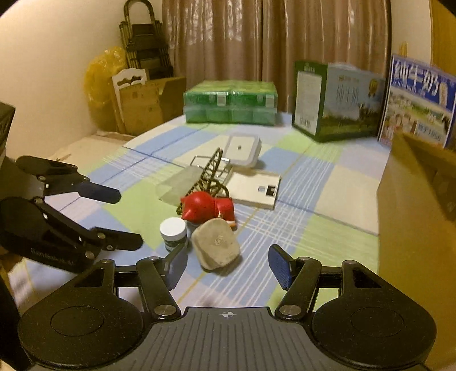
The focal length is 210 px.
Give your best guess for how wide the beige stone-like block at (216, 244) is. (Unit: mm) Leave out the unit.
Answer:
47
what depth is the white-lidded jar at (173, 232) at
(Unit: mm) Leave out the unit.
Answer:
231
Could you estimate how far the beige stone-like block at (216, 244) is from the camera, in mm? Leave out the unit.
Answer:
217
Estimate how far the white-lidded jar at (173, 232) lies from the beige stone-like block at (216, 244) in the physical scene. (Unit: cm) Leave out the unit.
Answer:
5.1
